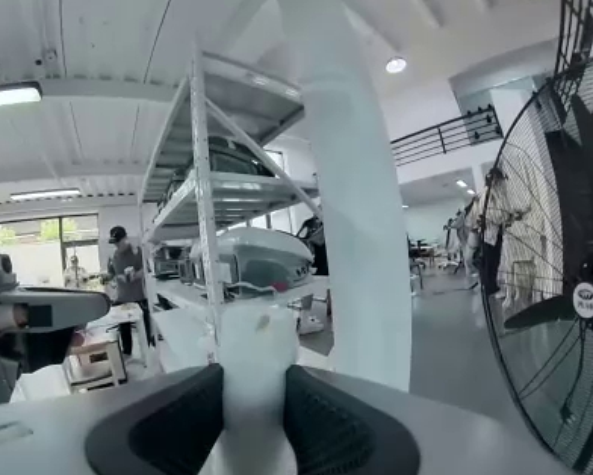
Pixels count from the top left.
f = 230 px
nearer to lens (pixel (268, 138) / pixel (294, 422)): Pixel (294, 422).
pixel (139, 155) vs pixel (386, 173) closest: Pixel (386, 173).
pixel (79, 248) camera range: 3.59 m.
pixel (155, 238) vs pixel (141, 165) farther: Pixel (141, 165).
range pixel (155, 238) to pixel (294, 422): 1.98 m.
